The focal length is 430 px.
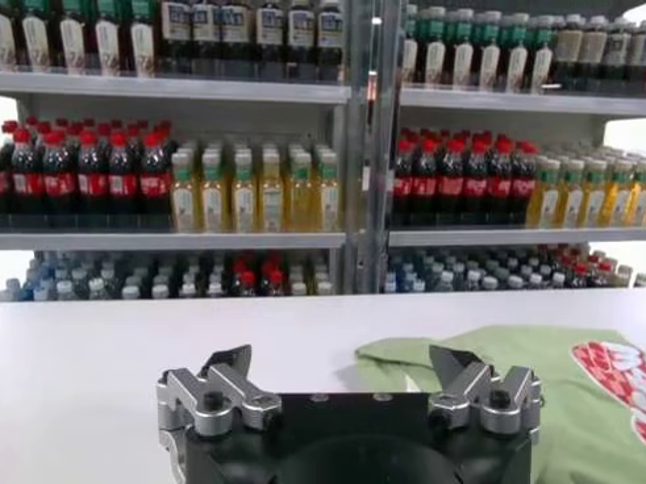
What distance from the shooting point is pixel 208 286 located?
118.5 cm

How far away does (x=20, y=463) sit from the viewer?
0.316m

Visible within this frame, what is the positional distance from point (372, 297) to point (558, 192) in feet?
2.863

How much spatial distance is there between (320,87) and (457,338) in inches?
29.27

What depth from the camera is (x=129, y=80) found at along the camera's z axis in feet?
3.136

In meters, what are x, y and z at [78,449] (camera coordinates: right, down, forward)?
(-0.191, 0.162, 0.331)

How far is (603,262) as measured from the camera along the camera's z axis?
130.6cm

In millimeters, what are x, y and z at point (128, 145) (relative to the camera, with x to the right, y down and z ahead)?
(-465, -230, 1025)

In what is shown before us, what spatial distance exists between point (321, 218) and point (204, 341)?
26.73 inches

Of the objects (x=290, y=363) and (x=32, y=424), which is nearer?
(x=32, y=424)

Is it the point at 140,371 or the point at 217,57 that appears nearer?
the point at 140,371

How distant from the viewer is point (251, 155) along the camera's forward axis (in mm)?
1108

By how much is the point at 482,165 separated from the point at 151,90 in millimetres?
846

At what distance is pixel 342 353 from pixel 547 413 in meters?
0.206

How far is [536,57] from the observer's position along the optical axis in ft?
3.687

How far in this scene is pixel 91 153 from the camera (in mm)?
998

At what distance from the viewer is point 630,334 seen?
543mm

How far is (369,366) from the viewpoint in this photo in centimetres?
44.5

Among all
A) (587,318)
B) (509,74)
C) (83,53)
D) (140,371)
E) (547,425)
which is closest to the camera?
(547,425)

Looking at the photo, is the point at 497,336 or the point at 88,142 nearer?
the point at 497,336

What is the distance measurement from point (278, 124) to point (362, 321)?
958 mm

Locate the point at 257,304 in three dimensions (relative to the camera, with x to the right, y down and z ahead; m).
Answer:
(-0.087, 0.082, 0.569)

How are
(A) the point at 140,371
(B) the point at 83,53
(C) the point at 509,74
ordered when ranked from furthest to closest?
(C) the point at 509,74 → (B) the point at 83,53 → (A) the point at 140,371
